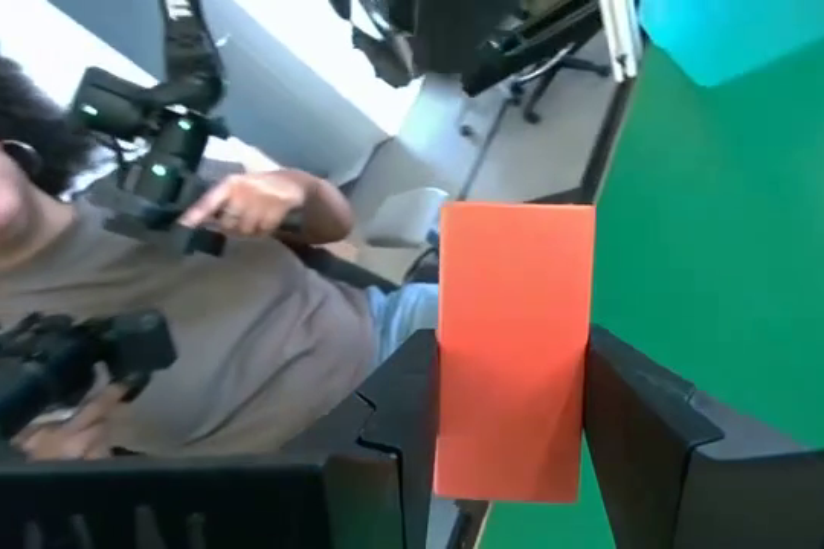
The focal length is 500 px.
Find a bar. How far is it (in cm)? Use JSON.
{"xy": [511, 349], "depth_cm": 9.9}
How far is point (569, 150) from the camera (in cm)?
187.3
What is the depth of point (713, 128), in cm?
30.7
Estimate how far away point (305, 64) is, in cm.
326.8
